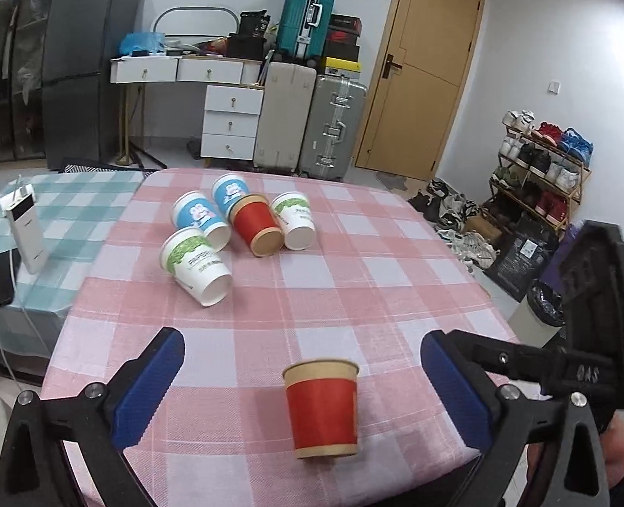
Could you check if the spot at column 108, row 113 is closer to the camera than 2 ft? no
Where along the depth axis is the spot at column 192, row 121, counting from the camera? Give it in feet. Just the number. 6.3
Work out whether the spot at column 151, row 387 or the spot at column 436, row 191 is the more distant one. spot at column 436, row 191
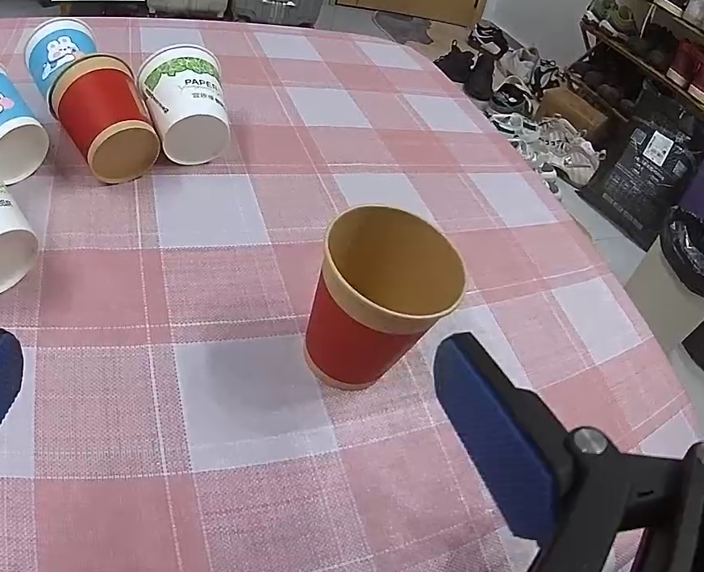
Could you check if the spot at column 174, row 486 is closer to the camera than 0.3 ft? no
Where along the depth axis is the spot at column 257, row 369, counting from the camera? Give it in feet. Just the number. 0.9
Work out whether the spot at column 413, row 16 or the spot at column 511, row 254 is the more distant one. spot at column 413, row 16
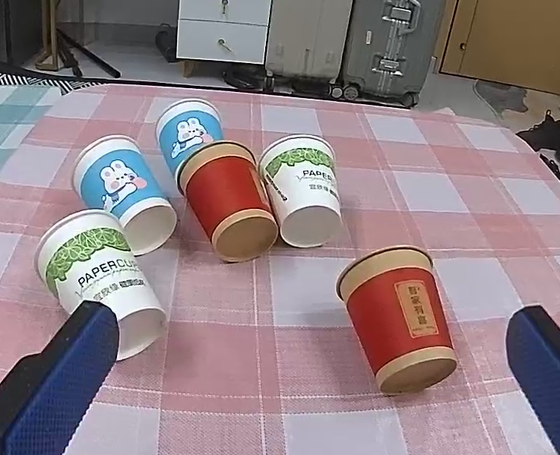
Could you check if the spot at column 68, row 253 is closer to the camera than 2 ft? yes
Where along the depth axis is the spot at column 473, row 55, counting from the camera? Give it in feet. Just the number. 7.5
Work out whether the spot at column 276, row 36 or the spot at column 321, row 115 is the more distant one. spot at column 276, row 36
